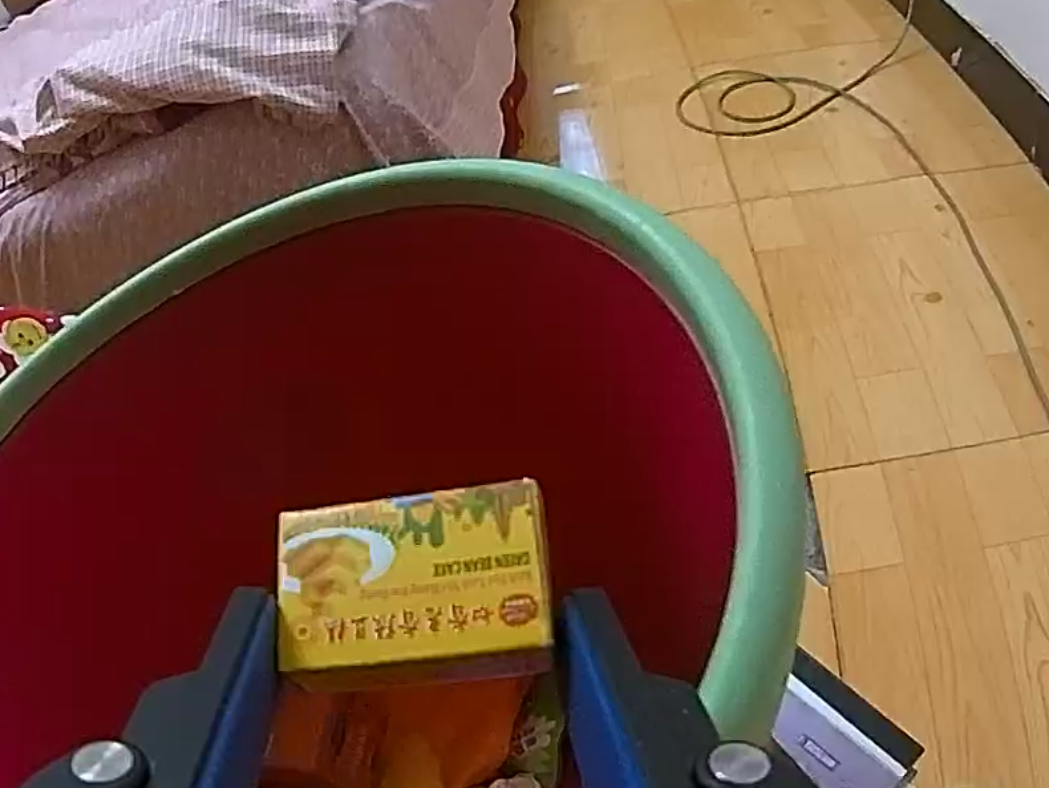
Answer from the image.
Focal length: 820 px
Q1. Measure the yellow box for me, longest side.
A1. 4 centimetres

